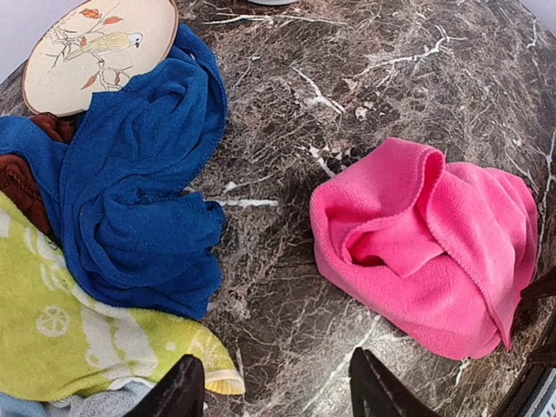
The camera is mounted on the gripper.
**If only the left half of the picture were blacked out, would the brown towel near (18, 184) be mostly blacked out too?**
Yes

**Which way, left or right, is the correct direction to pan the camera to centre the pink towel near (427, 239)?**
Right

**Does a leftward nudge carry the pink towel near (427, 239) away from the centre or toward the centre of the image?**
Toward the centre

